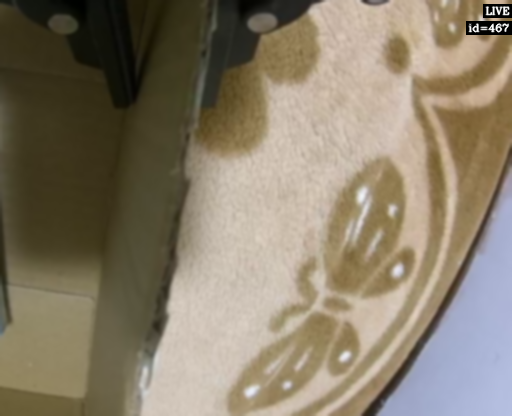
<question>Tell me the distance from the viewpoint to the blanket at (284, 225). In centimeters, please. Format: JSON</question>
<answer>{"value_cm": 20.7}</answer>
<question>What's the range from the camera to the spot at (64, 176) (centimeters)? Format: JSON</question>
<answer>{"value_cm": 14.5}</answer>
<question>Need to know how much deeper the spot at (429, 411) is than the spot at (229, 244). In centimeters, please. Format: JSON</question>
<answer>{"value_cm": 67.6}</answer>
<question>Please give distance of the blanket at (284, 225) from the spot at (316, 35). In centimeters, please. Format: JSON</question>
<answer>{"value_cm": 10.1}</answer>
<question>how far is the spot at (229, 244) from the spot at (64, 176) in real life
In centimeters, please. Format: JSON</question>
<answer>{"value_cm": 8.8}</answer>
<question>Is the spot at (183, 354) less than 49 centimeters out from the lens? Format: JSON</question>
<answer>{"value": true}</answer>
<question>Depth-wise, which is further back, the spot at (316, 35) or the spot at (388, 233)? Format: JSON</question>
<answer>{"value": "spot at (388, 233)"}</answer>
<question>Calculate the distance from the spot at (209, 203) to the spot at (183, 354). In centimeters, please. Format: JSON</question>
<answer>{"value_cm": 9.0}</answer>
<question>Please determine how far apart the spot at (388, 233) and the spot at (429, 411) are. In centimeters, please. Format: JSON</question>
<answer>{"value_cm": 91.2}</answer>
